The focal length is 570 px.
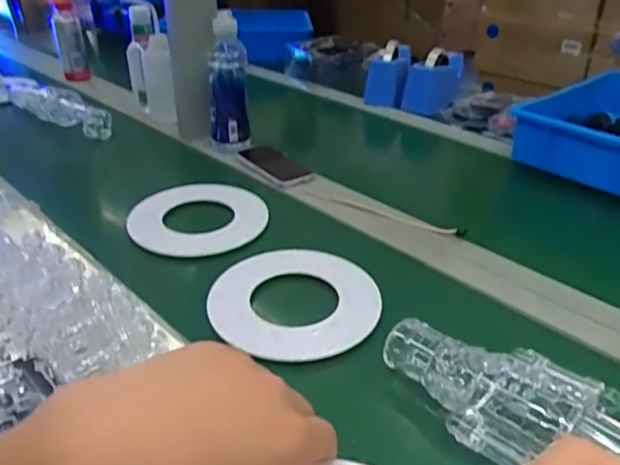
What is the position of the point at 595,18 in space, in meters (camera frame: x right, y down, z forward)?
(0.941, -0.703, 1.874)

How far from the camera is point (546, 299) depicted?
0.681 m

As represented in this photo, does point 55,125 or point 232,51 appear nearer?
point 232,51

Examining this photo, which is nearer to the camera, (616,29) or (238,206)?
(238,206)

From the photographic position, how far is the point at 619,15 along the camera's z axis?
71.15 inches

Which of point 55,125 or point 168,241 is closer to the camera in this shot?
point 168,241

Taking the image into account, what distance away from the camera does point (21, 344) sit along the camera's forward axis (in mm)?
573

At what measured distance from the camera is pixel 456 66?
1.218 m

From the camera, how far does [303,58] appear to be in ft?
4.348

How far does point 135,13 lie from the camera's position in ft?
3.983

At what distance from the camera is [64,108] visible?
3.614 ft

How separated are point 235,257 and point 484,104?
2.242ft

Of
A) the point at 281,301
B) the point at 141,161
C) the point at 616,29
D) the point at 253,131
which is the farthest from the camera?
the point at 616,29

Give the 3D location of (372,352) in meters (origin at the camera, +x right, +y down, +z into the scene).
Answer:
(0.064, 0.123, 0.584)

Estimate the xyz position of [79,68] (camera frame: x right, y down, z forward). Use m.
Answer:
(-0.566, -0.403, 1.389)

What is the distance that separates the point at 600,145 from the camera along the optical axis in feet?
2.770

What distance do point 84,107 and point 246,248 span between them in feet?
1.848

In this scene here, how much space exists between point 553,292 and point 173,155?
737 mm

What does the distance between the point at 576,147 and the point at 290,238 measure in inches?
18.50

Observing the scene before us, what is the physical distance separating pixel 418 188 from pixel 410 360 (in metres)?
0.841

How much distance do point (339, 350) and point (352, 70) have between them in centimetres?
101.0

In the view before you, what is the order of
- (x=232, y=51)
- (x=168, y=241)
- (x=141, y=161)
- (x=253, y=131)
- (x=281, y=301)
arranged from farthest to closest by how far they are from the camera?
(x=253, y=131) → (x=141, y=161) → (x=232, y=51) → (x=168, y=241) → (x=281, y=301)

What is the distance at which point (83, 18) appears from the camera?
2.133m
